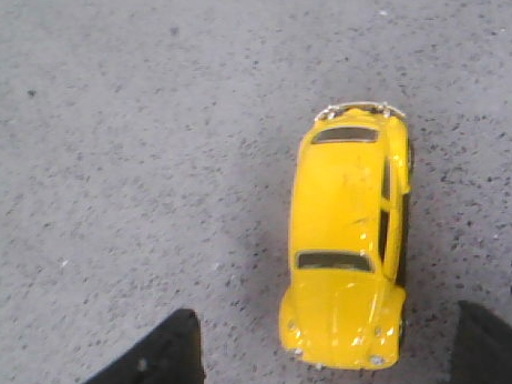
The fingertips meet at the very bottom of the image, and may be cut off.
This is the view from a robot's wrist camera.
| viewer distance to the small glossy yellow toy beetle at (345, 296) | 0.199 meters. |
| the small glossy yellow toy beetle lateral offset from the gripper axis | Right: 0.010 meters. |
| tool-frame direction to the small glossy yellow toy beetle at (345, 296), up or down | Down. |
